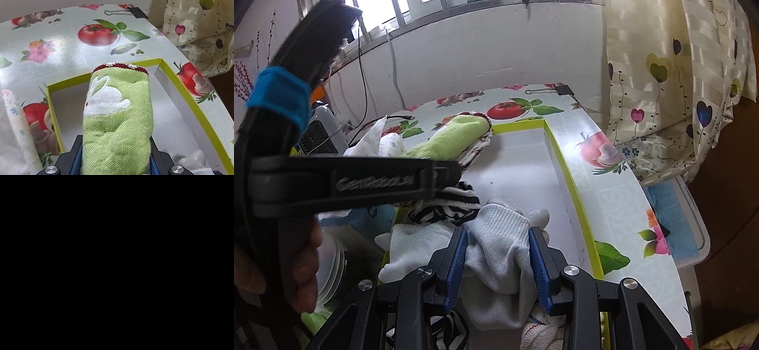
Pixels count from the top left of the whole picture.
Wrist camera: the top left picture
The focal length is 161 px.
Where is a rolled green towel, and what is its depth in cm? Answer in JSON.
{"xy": [118, 129], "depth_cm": 9.8}
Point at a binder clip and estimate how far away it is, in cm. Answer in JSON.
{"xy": [129, 12], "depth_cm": 32.5}
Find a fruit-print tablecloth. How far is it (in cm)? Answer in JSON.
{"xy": [67, 41], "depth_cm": 24.3}
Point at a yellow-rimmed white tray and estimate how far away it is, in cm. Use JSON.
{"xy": [192, 100], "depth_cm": 17.2}
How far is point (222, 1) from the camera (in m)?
0.385
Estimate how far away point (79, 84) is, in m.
0.170
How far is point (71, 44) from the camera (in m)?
0.239
